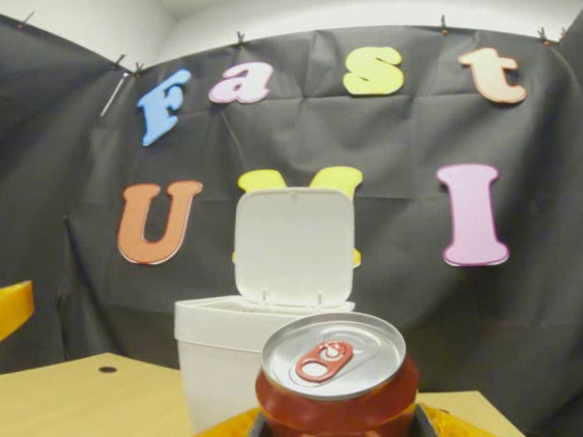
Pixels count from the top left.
Which is the more faraway one, the spot at (x=251, y=93) or the garbage bin seen at (x=214, y=349)?

the spot at (x=251, y=93)

Quick one: depth of the spot at (x=321, y=125) (cm)?

96.8 cm

Which of the spot at (x=259, y=326) and the spot at (x=333, y=51) is the camera farther from?

the spot at (x=333, y=51)

Give the depth of the spot at (x=555, y=337) relative to the camera. I need it in cm.

58.3 cm

How far is it from the spot at (x=251, y=93) over to the spot at (x=555, y=337) (cm)?

124.9 cm

Depth reading at the spot at (x=99, y=169) (cm)?

111.0 cm

Guess how far the spot at (x=305, y=94) is from the lens. I need it in cm.

102.2 cm

